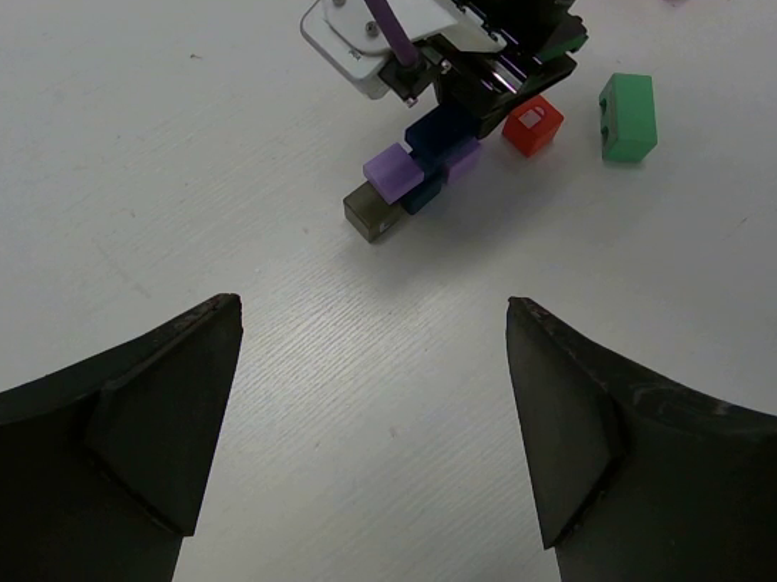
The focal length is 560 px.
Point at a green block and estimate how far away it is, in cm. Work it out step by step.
Location: (626, 97)
Edge pixels: (626, 74), (630, 162)
Size in pixels = √((630 − 626)² + (162 − 74)²) = 88 px
Physical size ≈ 6.6 cm
Distance = focal length × physical size ÷ size in pixels = 560 × 6.6 ÷ 88 = 42.0 cm
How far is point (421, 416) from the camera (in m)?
0.363
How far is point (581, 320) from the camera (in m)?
0.387
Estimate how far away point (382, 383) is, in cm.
37.0
